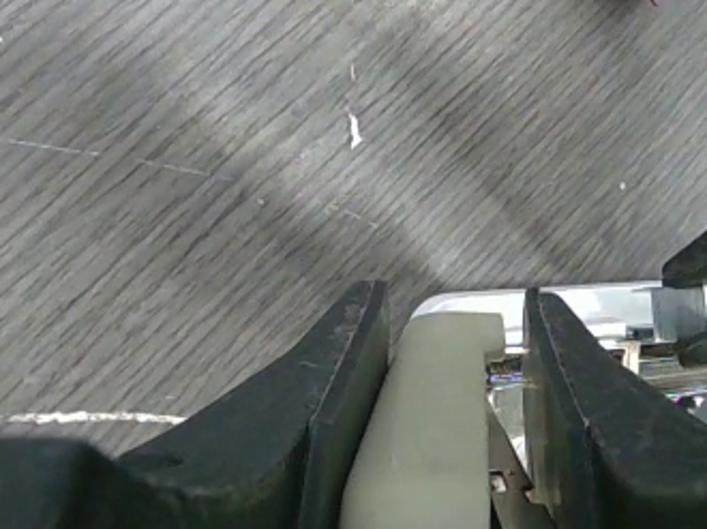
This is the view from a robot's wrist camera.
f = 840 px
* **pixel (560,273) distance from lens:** 21 cm.
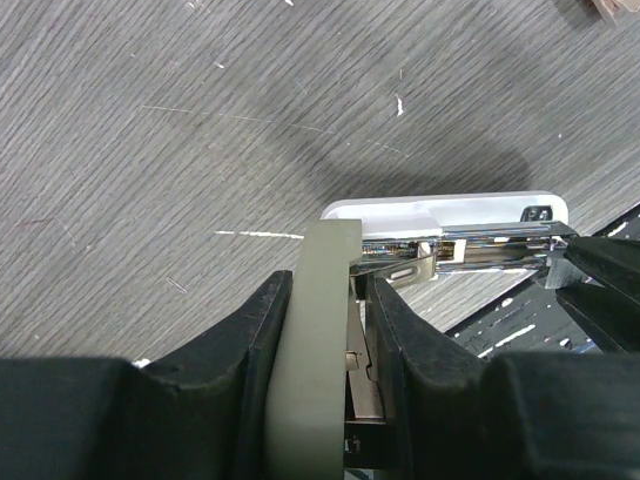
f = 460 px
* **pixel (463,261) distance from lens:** 17 cm.
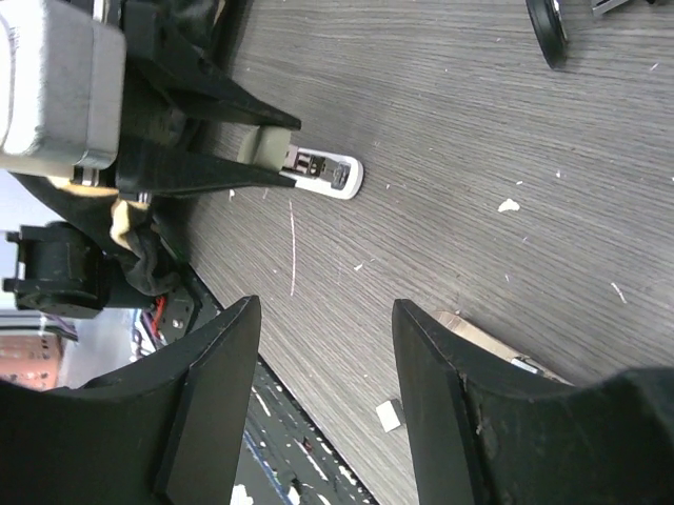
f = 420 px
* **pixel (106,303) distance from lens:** 44 cm.
